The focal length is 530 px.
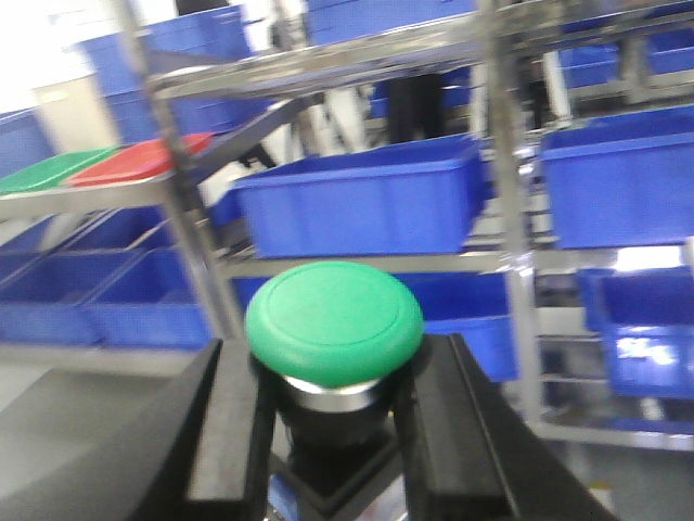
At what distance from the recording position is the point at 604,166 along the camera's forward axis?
2.782ft

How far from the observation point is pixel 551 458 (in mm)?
80

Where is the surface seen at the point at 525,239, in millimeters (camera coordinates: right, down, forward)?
(331, 1, 933)

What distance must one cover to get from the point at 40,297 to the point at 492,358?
1.52m

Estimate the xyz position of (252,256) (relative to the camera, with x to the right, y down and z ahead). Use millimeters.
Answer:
(-182, 40, 1185)

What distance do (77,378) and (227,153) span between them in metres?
1.37

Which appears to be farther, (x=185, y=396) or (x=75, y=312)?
(x=75, y=312)

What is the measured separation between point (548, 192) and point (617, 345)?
0.47 metres

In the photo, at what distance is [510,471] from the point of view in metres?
0.07

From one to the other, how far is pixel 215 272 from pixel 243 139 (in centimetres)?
40.4

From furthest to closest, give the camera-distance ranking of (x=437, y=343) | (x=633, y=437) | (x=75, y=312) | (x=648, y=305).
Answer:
(x=75, y=312), (x=648, y=305), (x=633, y=437), (x=437, y=343)

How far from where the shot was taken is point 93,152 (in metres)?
1.61

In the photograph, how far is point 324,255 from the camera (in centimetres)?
108.7

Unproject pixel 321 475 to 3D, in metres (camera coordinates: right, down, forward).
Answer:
(-0.003, 0.054, 0.123)

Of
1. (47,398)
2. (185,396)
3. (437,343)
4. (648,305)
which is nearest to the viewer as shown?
(185,396)

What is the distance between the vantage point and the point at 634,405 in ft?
3.92

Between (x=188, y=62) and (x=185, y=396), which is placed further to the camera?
(x=188, y=62)

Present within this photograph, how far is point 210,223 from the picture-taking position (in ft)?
3.83

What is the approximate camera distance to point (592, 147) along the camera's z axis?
0.84 m

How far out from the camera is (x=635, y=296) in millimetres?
1289

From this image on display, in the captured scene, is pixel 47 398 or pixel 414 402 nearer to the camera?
pixel 414 402

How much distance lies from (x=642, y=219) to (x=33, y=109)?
1692 mm

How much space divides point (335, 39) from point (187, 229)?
0.59m
